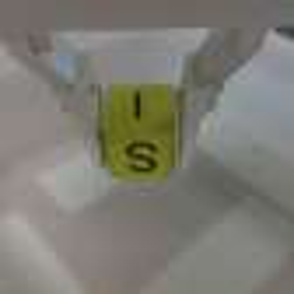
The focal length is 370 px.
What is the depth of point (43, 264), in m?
0.24
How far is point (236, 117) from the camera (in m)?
0.31
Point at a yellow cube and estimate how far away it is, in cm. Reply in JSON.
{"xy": [138, 127], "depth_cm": 16.4}
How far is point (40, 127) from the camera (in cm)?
30.7
